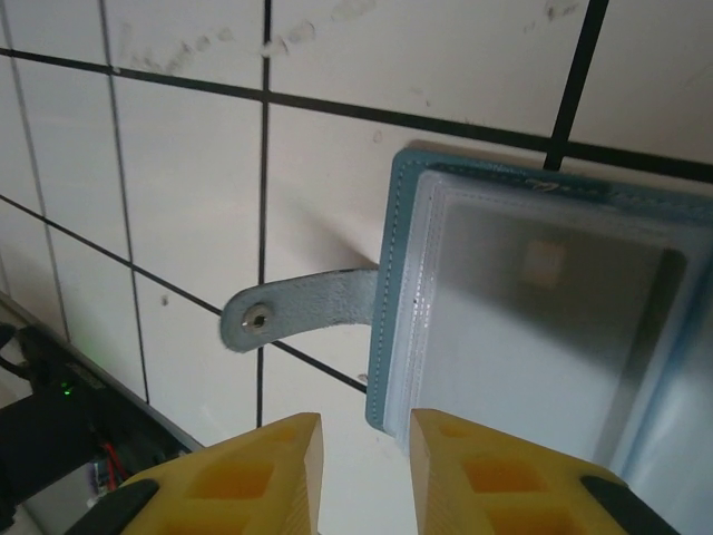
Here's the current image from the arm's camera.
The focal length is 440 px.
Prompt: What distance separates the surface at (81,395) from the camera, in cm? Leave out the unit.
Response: 31.5

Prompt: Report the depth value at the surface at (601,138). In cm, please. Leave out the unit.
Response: 10.3

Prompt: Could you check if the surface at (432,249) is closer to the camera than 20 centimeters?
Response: Yes

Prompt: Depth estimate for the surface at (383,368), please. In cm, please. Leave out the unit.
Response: 15.5

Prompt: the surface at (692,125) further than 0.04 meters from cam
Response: Yes

